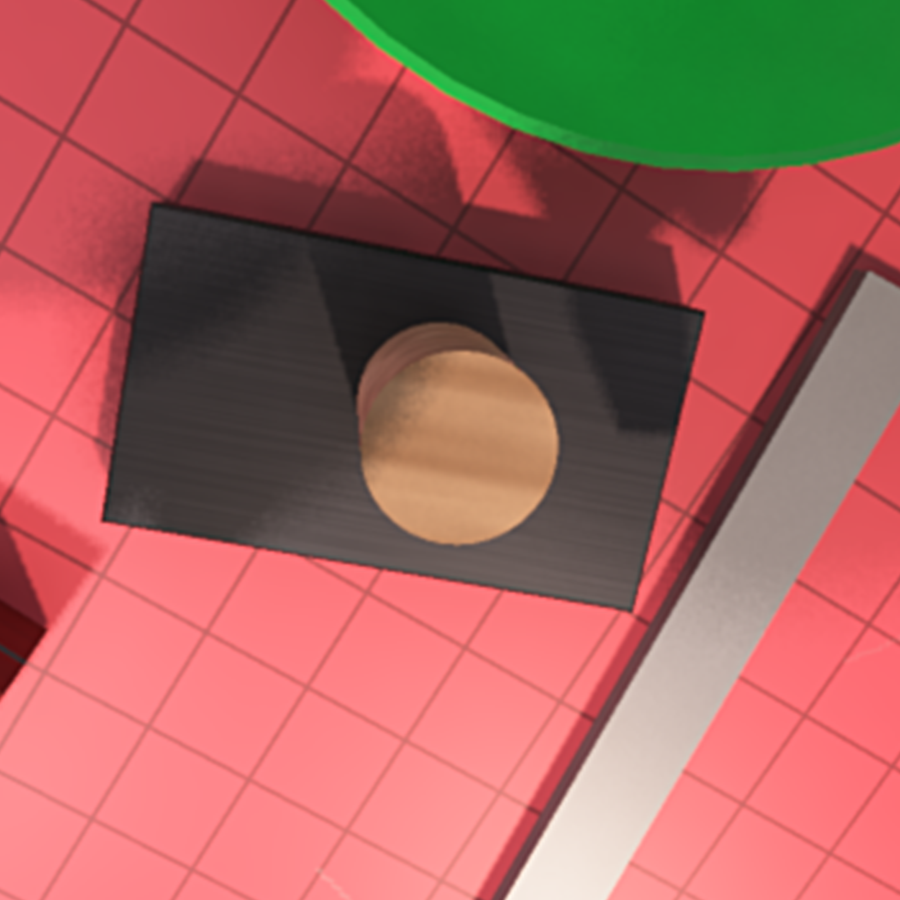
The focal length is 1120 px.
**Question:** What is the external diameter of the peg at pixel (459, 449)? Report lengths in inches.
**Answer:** 0.7 in.

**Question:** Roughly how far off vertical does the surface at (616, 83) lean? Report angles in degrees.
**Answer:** 39°.

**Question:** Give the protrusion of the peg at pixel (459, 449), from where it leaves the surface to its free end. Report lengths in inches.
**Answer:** 0.9 in.

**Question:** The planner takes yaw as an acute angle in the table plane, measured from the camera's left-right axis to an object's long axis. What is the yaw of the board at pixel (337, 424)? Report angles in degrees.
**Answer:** 12°.

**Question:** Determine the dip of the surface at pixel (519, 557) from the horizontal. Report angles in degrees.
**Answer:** 0°.

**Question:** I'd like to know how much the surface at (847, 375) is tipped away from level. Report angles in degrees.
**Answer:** 0°.

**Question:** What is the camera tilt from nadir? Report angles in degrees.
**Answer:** 14°.

